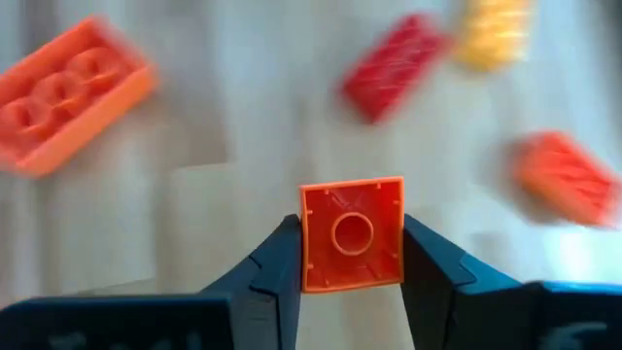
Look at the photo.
Query: Check whether the red block at pixel [392, 68] measures more than 60 mm from side to side. Yes or no?
Result: no
Query: What is the real-world size of the red block at pixel [392, 68] at its longest, in mm? Use a full sentence.
Result: The estimated length of the red block at pixel [392, 68] is 66 mm.
Query: Checking: how far is the small square orange block at pixel [558, 171] from the red block at pixel [392, 68], in mm? Use a full sentence.
Result: The red block at pixel [392, 68] lies at a distance from the small square orange block at pixel [558, 171] of about 126 mm.
